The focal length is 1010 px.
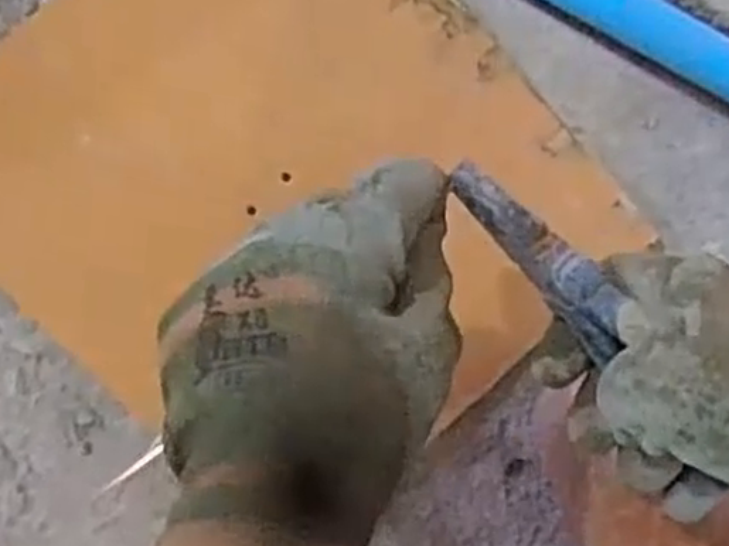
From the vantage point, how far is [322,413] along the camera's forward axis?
294mm

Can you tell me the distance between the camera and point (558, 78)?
467 mm

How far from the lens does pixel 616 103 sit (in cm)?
47.3

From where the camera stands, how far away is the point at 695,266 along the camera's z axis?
1.069 ft

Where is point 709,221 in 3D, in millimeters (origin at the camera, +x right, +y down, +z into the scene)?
(171, -25, 481)

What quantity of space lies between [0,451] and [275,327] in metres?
0.23

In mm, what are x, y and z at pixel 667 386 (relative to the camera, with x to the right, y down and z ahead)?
(91, 34, 295)

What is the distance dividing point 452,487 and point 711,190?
0.19 meters

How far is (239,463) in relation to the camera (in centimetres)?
30.3

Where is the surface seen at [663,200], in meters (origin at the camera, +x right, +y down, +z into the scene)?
(0.147, -0.036, 0.482)

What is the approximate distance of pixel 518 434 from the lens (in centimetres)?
48.3

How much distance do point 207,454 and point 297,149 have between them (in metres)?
0.18

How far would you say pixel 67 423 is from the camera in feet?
1.54

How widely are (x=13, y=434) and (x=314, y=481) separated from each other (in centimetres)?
23.0

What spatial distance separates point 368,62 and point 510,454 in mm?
197

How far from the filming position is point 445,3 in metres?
0.45

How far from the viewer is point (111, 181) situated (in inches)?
17.58
